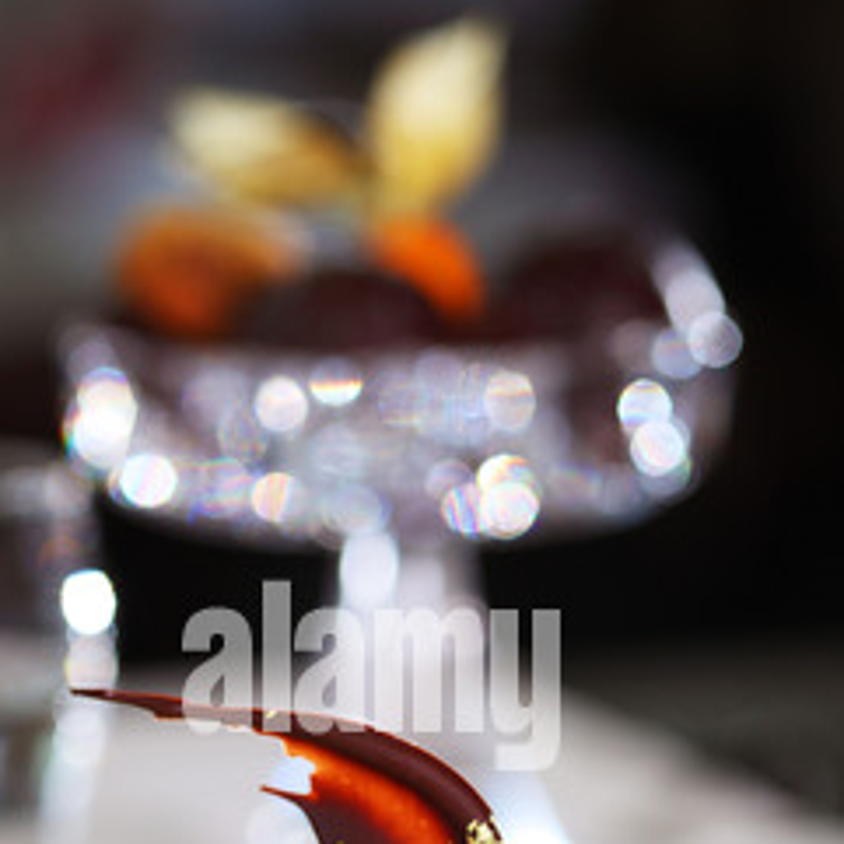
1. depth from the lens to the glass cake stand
The glass cake stand is at a depth of 0.89 meters.
